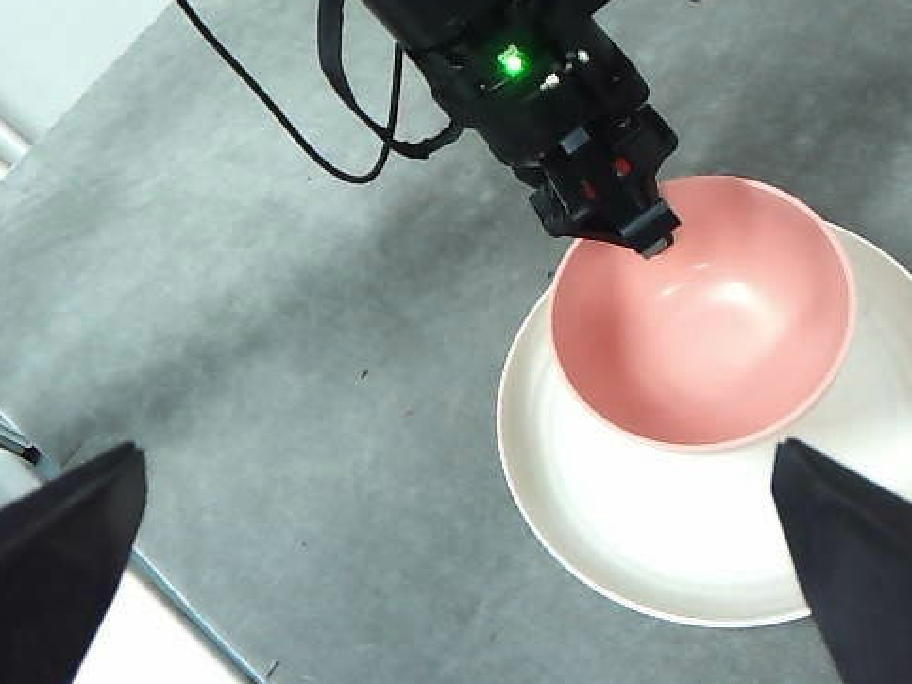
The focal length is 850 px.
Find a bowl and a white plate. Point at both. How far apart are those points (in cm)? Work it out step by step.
Bowl: at (705, 342), depth ≈ 38.9 cm
White plate: at (673, 531), depth ≈ 37.4 cm
Offset across the image ≈ 8.3 cm
Depth offset = 38.9 − 37.4 = 1.5 cm
Straight-line distance = √(offset across the image² + depth offset²) = √(8.3² + 1.5²) = 8.4 cm
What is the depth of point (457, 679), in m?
0.382
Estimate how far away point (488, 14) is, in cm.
27.8
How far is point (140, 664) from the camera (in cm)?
45.0
